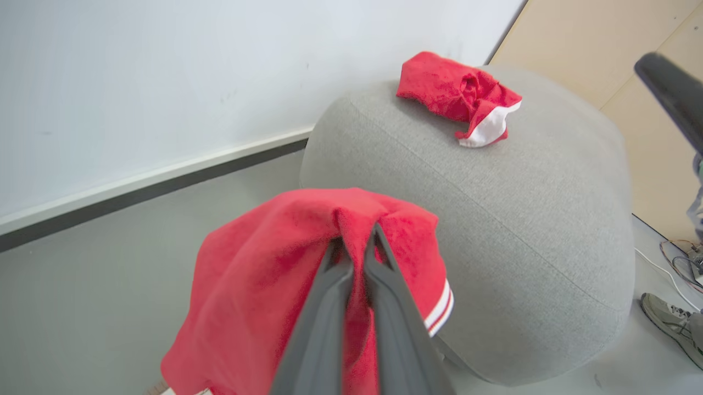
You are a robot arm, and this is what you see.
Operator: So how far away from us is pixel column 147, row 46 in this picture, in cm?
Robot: Roughly 38.3 centimeters
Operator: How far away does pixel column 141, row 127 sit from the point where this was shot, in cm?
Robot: Roughly 45.6 centimeters
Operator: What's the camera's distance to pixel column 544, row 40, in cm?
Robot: Roughly 120.4 centimeters
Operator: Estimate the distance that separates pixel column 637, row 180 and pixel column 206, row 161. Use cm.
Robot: Roughly 179.8 centimeters
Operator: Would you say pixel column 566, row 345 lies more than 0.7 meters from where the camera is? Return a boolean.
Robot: False
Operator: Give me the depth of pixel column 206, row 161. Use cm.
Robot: Roughly 59.0 centimeters
